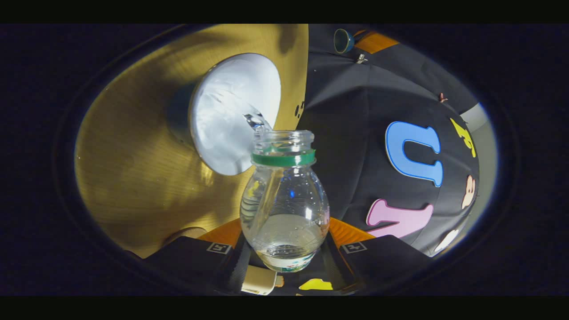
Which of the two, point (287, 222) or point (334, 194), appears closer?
point (287, 222)

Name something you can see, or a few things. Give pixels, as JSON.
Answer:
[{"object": "teacup", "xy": [235, 111]}, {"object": "clear water bottle", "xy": [284, 200]}]

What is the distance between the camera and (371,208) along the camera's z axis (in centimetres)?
42.7

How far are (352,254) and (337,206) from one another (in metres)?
0.445

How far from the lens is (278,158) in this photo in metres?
0.077

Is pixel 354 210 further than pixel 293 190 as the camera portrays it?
Yes

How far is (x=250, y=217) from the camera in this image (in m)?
0.091

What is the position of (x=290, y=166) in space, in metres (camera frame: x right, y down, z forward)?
(0.005, -0.005, 0.080)

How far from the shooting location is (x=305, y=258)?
9.7 cm

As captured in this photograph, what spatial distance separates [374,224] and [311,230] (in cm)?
46.4

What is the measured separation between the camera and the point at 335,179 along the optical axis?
20.20 inches

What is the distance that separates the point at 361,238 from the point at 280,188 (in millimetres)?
75

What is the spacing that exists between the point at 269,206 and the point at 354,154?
518 mm

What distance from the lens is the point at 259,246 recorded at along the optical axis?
0.091m

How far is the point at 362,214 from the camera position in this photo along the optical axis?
0.435 m

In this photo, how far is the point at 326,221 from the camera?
9.5 cm

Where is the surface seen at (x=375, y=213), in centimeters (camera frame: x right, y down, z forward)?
(32.9, 15.7, 41.6)

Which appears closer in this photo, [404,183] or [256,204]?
[256,204]
